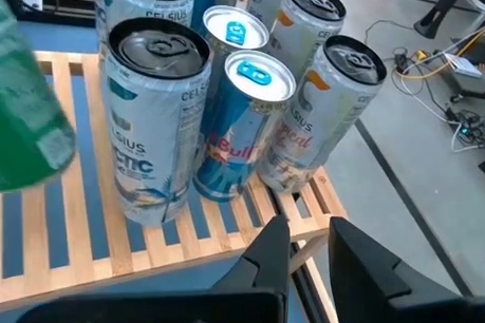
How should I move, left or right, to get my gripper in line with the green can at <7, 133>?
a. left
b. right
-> a
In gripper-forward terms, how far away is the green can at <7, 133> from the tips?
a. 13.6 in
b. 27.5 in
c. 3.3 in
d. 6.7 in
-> c
